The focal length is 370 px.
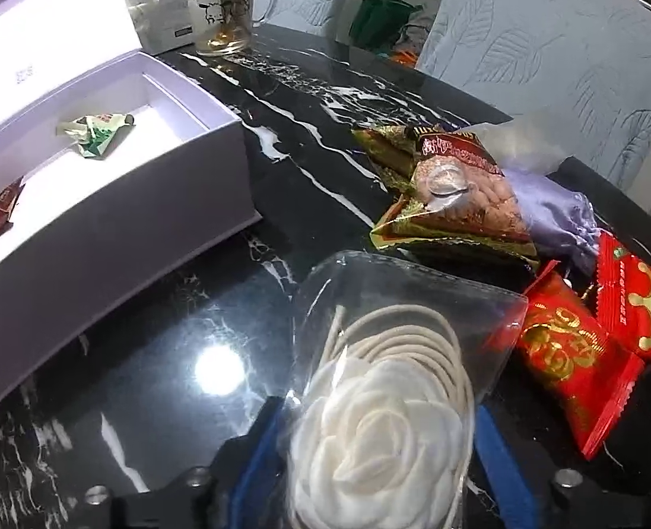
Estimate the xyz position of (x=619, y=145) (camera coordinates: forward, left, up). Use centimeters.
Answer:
(36.4, -39.5, 18.4)

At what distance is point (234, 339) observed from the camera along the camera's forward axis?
0.142 m

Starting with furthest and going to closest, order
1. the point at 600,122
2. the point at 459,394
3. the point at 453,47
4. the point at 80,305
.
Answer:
the point at 453,47, the point at 600,122, the point at 80,305, the point at 459,394

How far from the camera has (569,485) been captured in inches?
2.27

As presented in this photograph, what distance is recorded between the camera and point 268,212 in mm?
189

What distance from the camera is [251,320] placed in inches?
5.82

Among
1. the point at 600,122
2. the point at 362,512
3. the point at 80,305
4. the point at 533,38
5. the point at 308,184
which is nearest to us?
the point at 362,512

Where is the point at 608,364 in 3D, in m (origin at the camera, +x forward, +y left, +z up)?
(0.100, -0.103, -0.034)

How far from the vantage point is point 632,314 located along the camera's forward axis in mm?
123

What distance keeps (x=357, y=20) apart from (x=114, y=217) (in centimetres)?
215.5

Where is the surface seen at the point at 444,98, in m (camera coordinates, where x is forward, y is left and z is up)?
(0.296, -0.102, 0.155)

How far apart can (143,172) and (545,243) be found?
0.181 meters

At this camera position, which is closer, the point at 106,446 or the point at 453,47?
the point at 106,446

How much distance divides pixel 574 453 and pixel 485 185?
0.386 feet

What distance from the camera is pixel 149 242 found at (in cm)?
14.8

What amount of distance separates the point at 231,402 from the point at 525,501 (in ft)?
0.338

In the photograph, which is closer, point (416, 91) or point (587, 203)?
point (587, 203)

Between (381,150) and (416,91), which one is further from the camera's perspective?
(416,91)

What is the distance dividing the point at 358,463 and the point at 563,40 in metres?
0.592

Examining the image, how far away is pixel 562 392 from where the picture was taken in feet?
0.343

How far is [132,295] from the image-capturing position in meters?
0.155

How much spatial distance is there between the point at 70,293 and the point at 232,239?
0.084m

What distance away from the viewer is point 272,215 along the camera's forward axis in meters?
0.188
